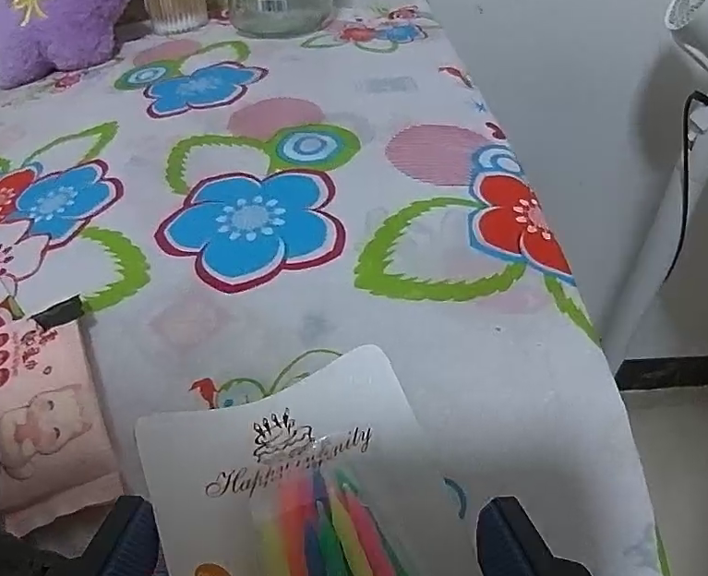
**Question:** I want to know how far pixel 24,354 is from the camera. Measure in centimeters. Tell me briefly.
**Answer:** The estimated depth of pixel 24,354 from the camera is 17.1 centimeters.

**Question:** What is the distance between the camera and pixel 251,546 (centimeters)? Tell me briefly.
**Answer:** Along the camera's viewing axis, pixel 251,546 is 11.8 centimeters out.

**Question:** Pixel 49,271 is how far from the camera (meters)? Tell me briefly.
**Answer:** From the lens, pixel 49,271 is about 0.219 meters away.

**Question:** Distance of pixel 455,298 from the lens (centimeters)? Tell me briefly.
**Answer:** The distance from the camera to pixel 455,298 is 19.8 centimeters.

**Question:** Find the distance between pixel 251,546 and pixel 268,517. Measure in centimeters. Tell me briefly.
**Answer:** In the real scene, pixel 251,546 and pixel 268,517 are separated by 0.8 centimeters, point to point.

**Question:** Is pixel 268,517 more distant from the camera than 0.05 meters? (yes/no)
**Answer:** Yes.

